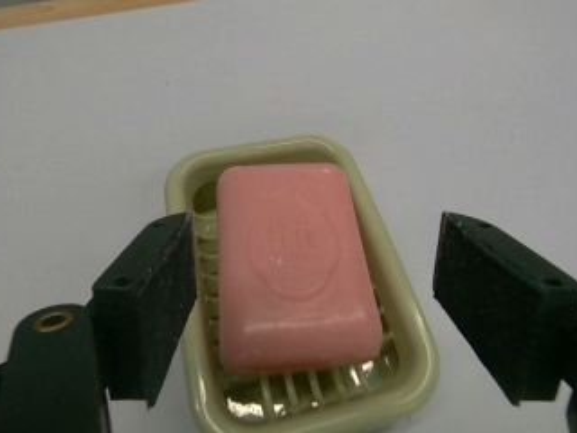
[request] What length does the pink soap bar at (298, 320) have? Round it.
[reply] Around 0.08 m long.
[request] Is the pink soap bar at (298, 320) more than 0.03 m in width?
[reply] yes
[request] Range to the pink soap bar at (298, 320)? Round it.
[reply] It's roughly 0.12 m from the lens.
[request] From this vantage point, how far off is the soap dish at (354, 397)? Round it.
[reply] About 0.13 m.
